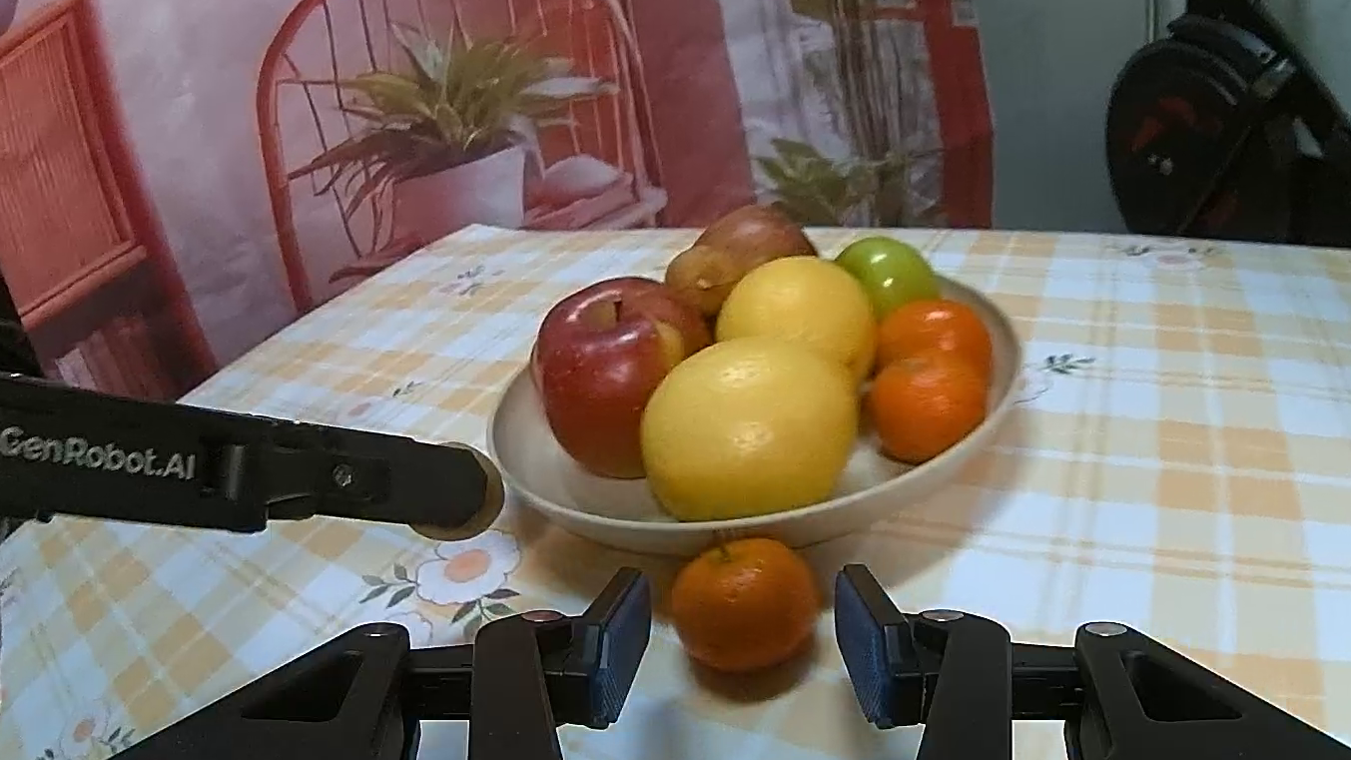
How wide is the loose tangerine, for grasping purposes (meters)? Leave out the unit.
0.036

Let me know the depth of the loose tangerine. Report lengths in meters. Leave out the unit.
0.169

